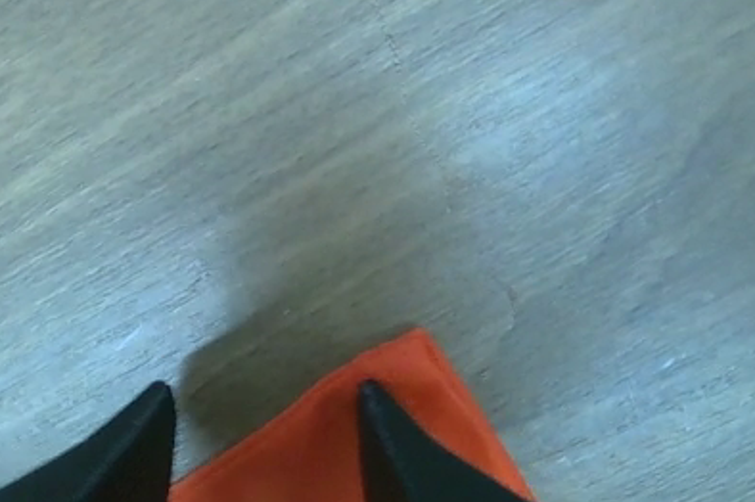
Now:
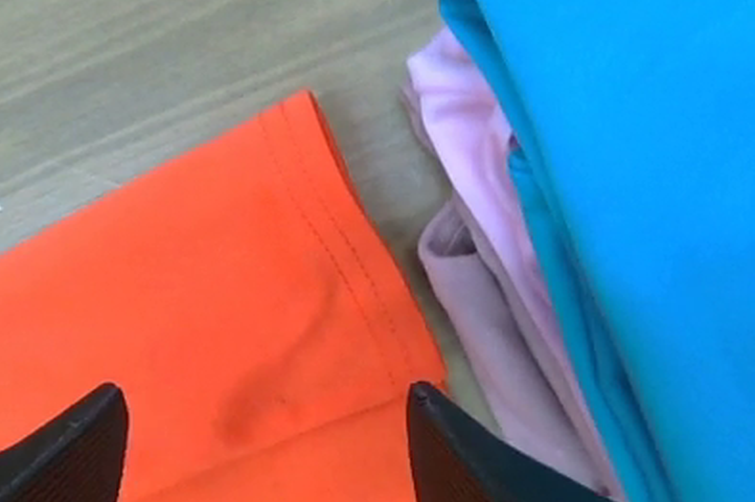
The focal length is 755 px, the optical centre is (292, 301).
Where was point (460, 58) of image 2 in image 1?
out of view
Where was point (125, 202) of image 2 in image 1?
out of view
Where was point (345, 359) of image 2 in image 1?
out of view
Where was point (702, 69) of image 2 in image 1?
out of view
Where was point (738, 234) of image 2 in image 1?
out of view
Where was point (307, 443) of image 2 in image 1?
out of view
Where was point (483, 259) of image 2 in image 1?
out of view
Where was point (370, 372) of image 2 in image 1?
out of view
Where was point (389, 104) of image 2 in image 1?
out of view
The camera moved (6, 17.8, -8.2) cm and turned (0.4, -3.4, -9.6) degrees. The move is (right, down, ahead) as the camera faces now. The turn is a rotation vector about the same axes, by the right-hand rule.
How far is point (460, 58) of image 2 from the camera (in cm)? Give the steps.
In image 1: out of view, so can't triangulate
Depth ≈ 19.1 cm
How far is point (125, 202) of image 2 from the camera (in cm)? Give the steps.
In image 1: out of view, so can't triangulate
Depth ≈ 24.9 cm
